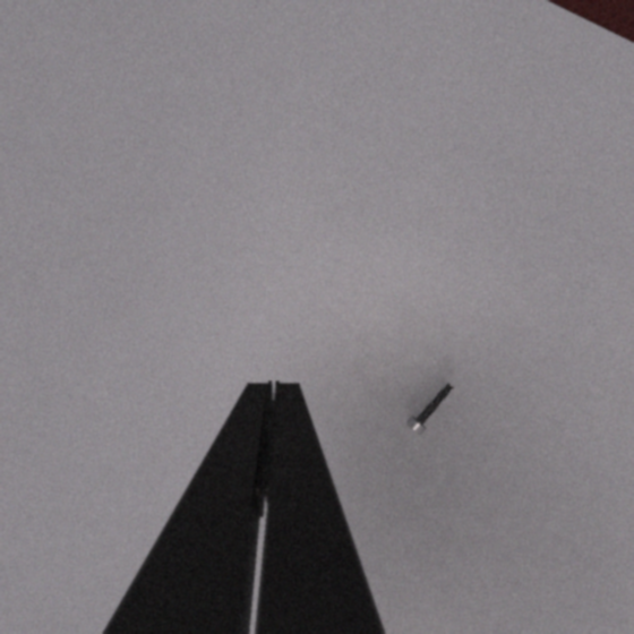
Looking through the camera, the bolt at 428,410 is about 0.247 metres away.
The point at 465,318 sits 0.251 metres from the camera.
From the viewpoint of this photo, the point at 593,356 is 0.239 metres away.
